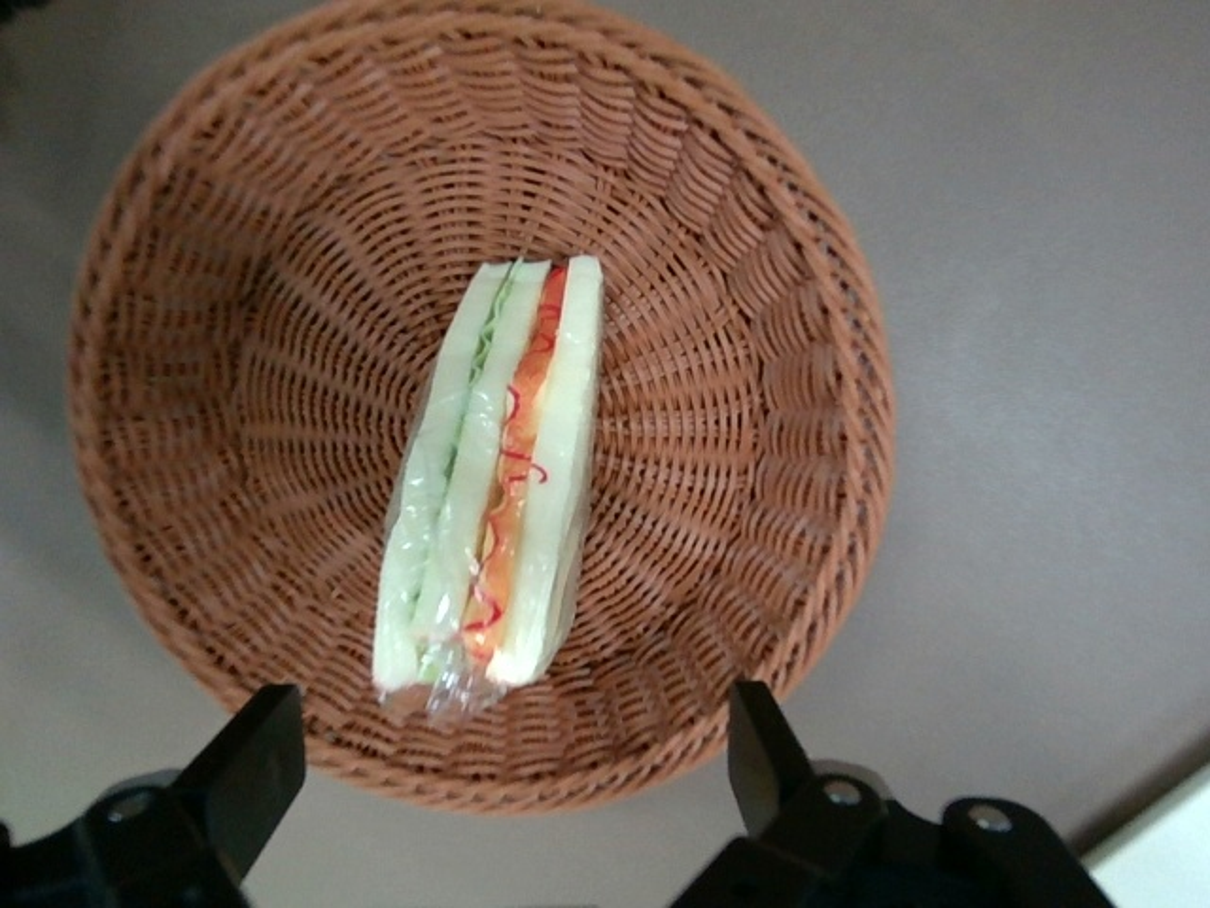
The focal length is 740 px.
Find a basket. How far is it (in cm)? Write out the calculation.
Position in the image: (795, 379)
Opposite edges: (70, 406), (893, 406)
Apparent span = 893 - 70 = 823 px
Physical span: about 29.2 cm
Depth = focal length * physical span / apparent span = 740 * 29.2 / 823 = 26.3 cm
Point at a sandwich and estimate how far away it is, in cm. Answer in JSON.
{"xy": [492, 481], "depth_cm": 21.6}
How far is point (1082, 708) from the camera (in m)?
0.32
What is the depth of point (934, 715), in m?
0.32
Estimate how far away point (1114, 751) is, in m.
0.32
